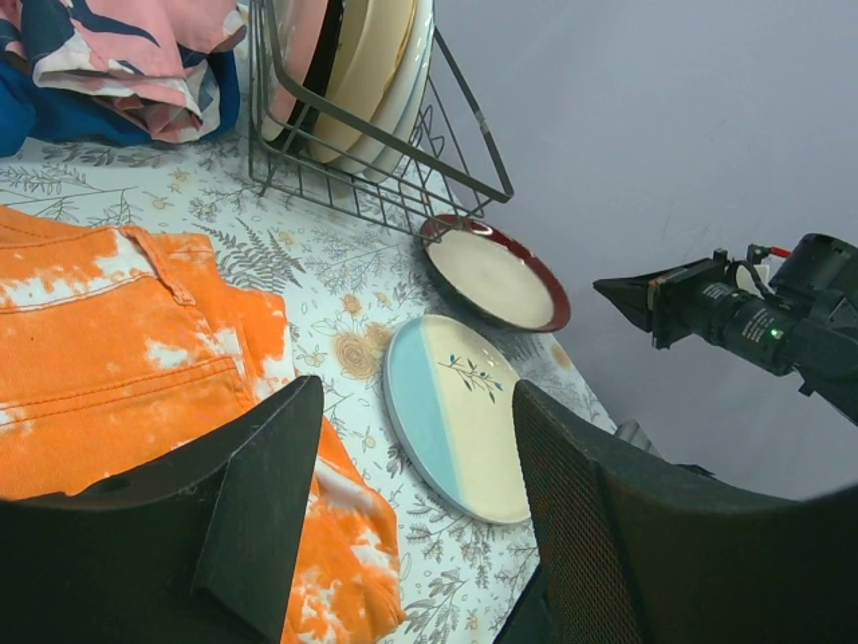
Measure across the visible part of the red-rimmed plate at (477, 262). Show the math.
True size ≈ 20.7 cm
Edge pixels: (422, 231), (569, 320)
Size in the image = √((569 − 422)² + (320 − 231)²) = 172 px
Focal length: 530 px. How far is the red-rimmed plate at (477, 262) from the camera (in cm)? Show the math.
Depth = focal length × true size / size in the image = 530 × 20.7 / 172 = 63.8 cm
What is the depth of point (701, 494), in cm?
6.9
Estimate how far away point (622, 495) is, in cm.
6.9
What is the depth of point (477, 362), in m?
0.546
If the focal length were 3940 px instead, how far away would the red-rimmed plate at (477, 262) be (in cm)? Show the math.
Depth = focal length × true size / size in the image = 3940 × 20.7 / 172 = 474.2 cm
